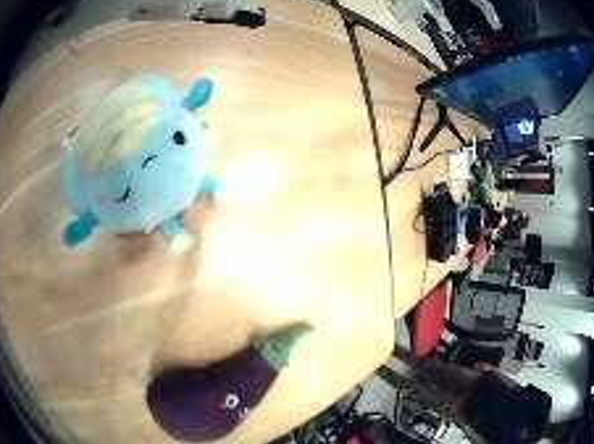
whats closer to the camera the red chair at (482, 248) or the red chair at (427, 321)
The red chair at (427, 321).
